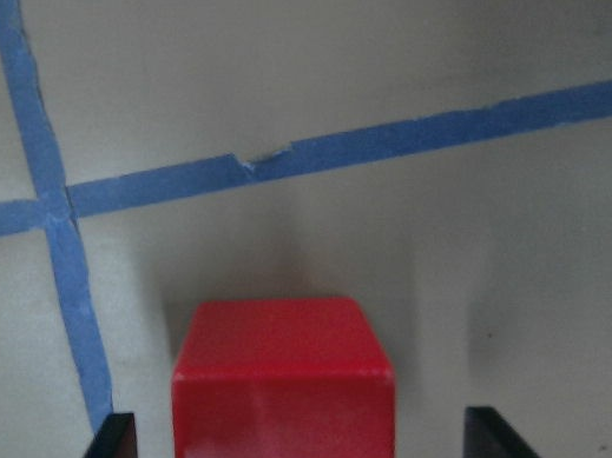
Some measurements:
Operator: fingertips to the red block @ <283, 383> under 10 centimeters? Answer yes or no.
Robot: Yes
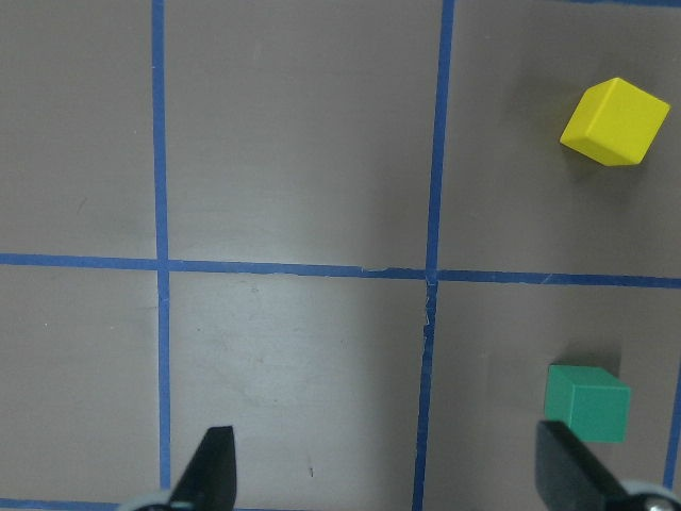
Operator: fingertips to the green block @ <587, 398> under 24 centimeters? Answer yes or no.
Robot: No
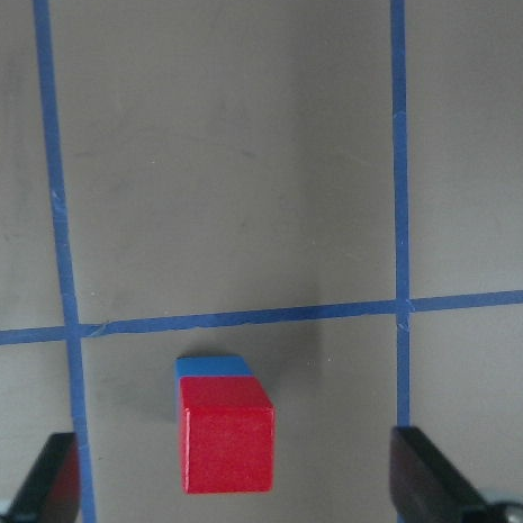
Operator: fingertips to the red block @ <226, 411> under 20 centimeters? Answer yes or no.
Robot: Yes
